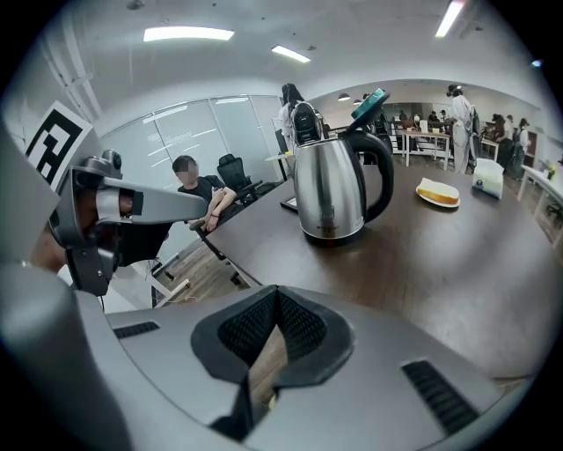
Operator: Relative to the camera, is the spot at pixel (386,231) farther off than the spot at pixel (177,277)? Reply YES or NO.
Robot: NO.
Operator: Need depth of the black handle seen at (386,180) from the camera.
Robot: About 0.22m.
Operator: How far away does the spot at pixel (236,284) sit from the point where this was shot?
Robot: About 1.23m.
